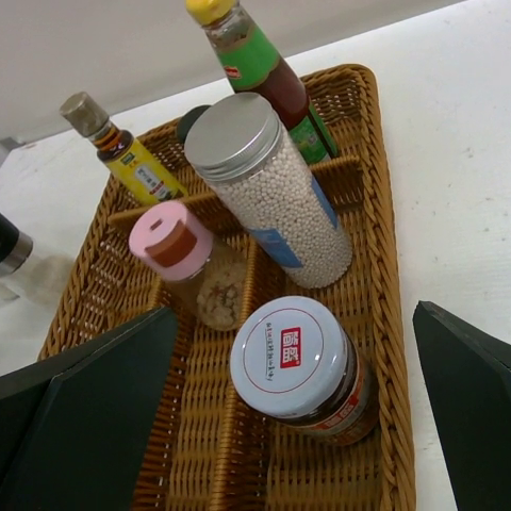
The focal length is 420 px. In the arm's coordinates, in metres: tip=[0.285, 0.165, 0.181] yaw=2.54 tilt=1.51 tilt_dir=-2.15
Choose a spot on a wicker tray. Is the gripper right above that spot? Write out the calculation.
Wicker tray: pixel (237, 471)
Going straight down, the gripper lands at: (373, 399)
Gap right in the picture: about -0.088 m
Gap up in the picture: about -0.027 m
Picture right, in the arm's axes = (cos(yaw), sin(yaw)) = (cos(2.54), sin(2.54)) = (-0.824, 0.566)
Picture up, in the arm's axes = (-sin(yaw), cos(yaw)) = (-0.566, -0.824)
Move = gap right * picture right + gap up * picture up = -0.088 * (-0.824, 0.566) + (-0.027) * (-0.566, -0.824) = (0.088, -0.028) m
Goal = tip + move = (0.285, 0.165) + (0.088, -0.028) = (0.373, 0.137) m
Distance to move = sqrt(0.088^2 + (-0.028)^2) = 0.092 m
Lined up (within 0.02 m)? 0.092 >= 0.02, so no
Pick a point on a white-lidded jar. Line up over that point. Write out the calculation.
White-lidded jar: pixel (299, 372)
Going straight down, the gripper lands at: (373, 399)
Gap right in the picture: about -0.024 m
Gap up in the picture: about 0.003 m
Picture right, in the arm's axes = (cos(yaw), sin(yaw)) = (cos(2.54), sin(2.54)) = (-0.824, 0.566)
Picture up, in the arm's axes = (-sin(yaw), cos(yaw)) = (-0.566, -0.824)
Move = gap right * picture right + gap up * picture up = -0.024 * (-0.824, 0.566) + 0.003 * (-0.566, -0.824) = (0.018, -0.016) m
Goal = tip + move = (0.285, 0.165) + (0.018, -0.016) = (0.303, 0.149) m
Distance to move = sqrt(0.018^2 + (-0.016)^2) = 0.024 m
Already lined up (within 0.02 m)? 0.024 >= 0.02, so no
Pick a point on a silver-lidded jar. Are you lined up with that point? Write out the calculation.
Silver-lidded jar: pixel (240, 148)
Going straight down, the gripper lands at: (373, 399)
Gap right in the picture: about -0.033 m
Gap up in the picture: about 0.108 m
Picture right, in the arm's axes = (cos(yaw), sin(yaw)) = (cos(2.54), sin(2.54)) = (-0.824, 0.566)
Picture up, in the arm's axes = (-sin(yaw), cos(yaw)) = (-0.566, -0.824)
Move = gap right * picture right + gap up * picture up = -0.033 * (-0.824, 0.566) + 0.108 * (-0.566, -0.824) = (-0.034, -0.108) m
Goal = tip + move = (0.285, 0.165) + (-0.034, -0.108) = (0.251, 0.057) m
Distance to move = sqrt((-0.034)^2 + (-0.108)^2) = 0.113 m
Lined up (within 0.02 m)? 0.113 >= 0.02, so no
